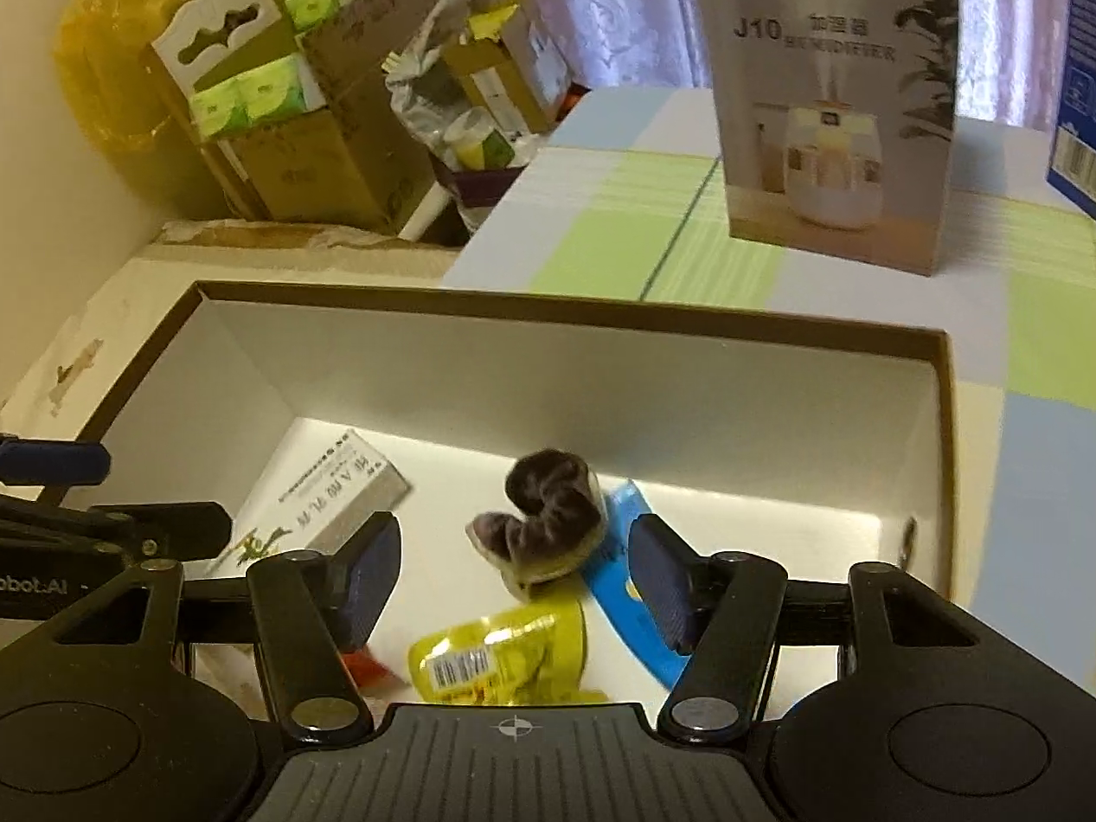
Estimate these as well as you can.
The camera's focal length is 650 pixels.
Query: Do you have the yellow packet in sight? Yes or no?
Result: Yes.
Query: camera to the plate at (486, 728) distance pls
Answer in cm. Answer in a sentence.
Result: I'd need a view that shows the plate, and this one doesn't.
